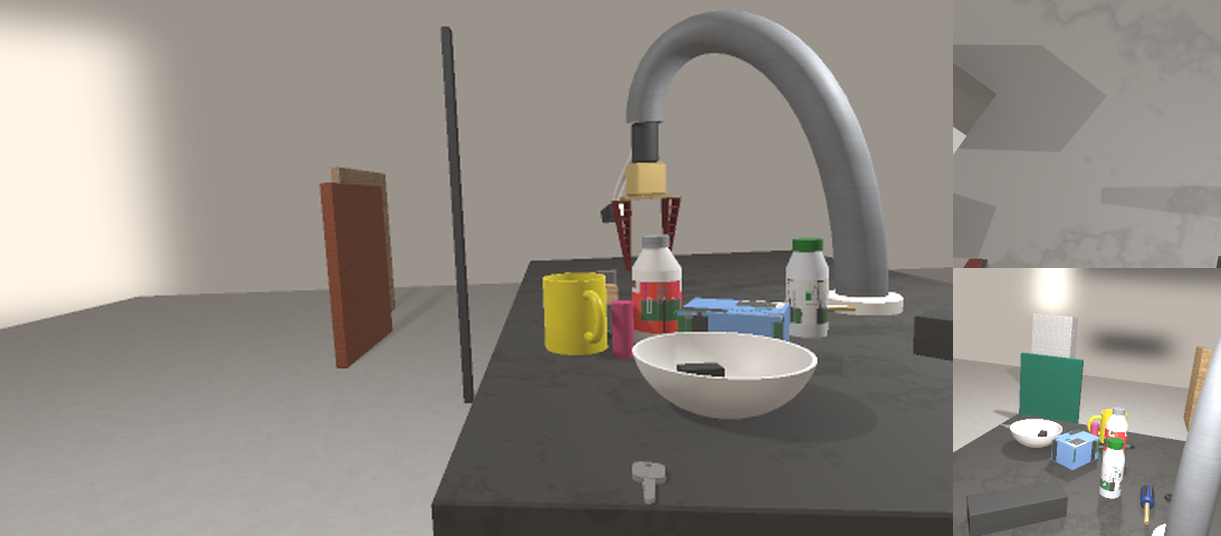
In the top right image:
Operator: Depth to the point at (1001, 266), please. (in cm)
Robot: 15.7 cm
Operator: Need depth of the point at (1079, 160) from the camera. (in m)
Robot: 0.140 m
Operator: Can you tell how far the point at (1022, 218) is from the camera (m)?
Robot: 0.148 m
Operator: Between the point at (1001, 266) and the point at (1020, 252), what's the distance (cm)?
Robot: 1.2 cm
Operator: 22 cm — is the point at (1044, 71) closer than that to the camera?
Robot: yes
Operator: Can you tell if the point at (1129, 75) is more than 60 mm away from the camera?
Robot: yes
